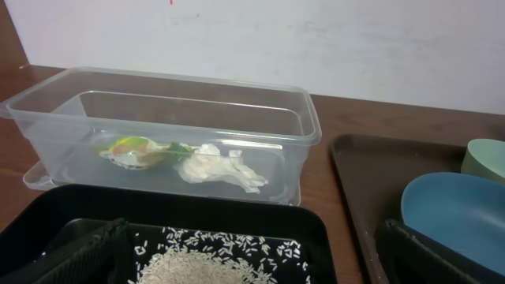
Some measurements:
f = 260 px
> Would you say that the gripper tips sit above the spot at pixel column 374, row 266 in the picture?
yes
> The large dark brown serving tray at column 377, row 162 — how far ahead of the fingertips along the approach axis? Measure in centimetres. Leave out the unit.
26.6
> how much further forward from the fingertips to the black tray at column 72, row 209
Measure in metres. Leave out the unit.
0.127
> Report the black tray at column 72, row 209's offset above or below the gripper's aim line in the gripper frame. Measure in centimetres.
down by 10.0
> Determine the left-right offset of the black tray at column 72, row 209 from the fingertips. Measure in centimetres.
left by 18.1
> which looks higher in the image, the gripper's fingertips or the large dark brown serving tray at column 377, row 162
the large dark brown serving tray at column 377, row 162
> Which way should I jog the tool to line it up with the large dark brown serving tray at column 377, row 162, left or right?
right
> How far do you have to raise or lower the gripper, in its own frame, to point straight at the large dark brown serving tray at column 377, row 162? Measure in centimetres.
down by 12.6
